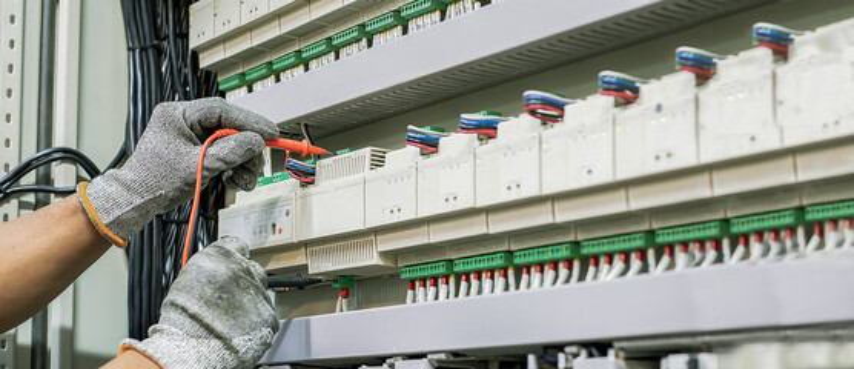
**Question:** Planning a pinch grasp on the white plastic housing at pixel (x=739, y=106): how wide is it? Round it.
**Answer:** roughly 8 cm

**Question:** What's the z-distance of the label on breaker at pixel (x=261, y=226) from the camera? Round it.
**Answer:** roughly 129 cm

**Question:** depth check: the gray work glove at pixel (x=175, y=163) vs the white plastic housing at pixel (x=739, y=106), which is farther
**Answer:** the gray work glove

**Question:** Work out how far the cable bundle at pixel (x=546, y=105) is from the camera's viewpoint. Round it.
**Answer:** roughly 105 cm

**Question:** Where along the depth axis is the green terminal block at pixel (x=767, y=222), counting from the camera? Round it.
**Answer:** roughly 95 cm

